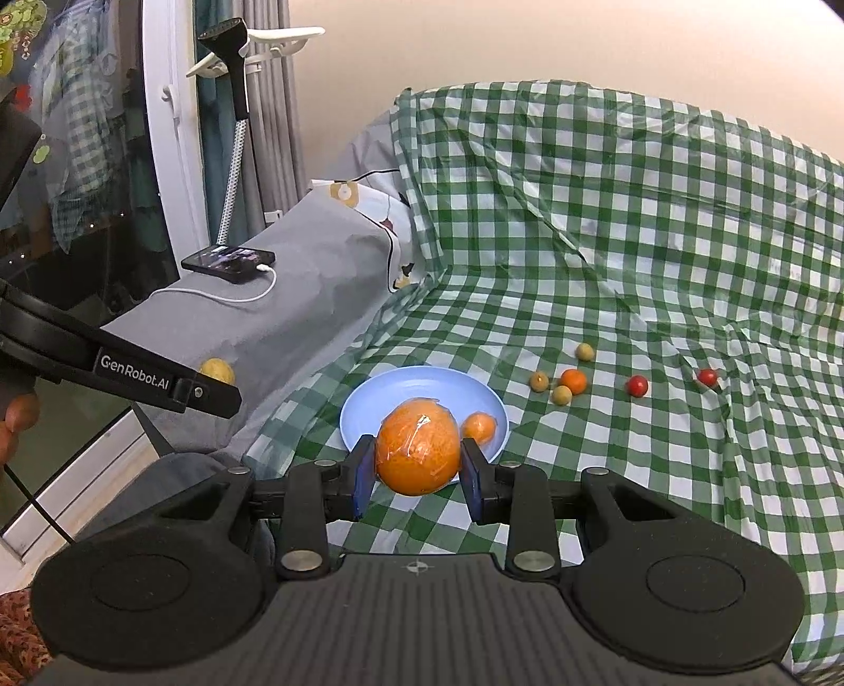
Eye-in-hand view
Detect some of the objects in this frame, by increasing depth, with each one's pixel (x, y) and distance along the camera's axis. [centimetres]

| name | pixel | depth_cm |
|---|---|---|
| black phone holder | [232, 579] | 4.8 |
| orange fruit | [417, 451] | 12.8 |
| small yellow-brown fruit | [218, 369] | 20.4 |
| orange fruit | [481, 427] | 43.6 |
| blue plate | [363, 412] | 48.3 |
| black smartphone | [233, 264] | 49.1 |
| red tomato | [708, 377] | 49.3 |
| red tomato | [637, 387] | 49.7 |
| small yellow-brown fruit | [562, 395] | 50.4 |
| orange fruit | [575, 380] | 51.7 |
| small yellow-brown fruit | [538, 381] | 53.3 |
| small yellow-brown fruit | [584, 352] | 57.2 |
| white plastic hanger | [283, 42] | 63.2 |
| gray curtain | [272, 178] | 95.0 |

